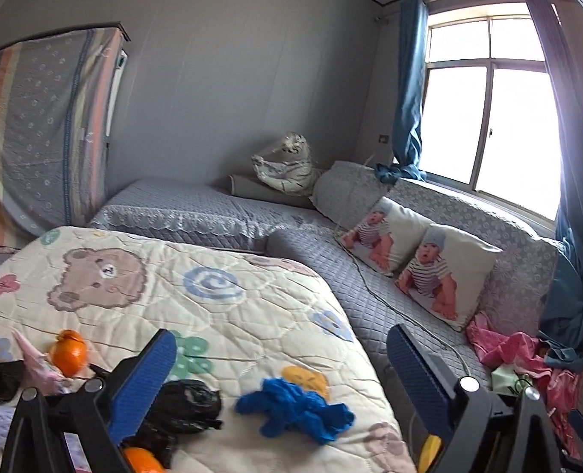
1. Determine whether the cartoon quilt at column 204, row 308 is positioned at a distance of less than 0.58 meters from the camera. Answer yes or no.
Yes
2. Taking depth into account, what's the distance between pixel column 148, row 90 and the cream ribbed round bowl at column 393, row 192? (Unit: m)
The camera can't see the cream ribbed round bowl from here.
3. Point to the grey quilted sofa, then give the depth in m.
column 388, row 308, 0.8 meters
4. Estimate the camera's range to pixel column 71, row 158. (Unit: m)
I'd estimate 1.2 meters.
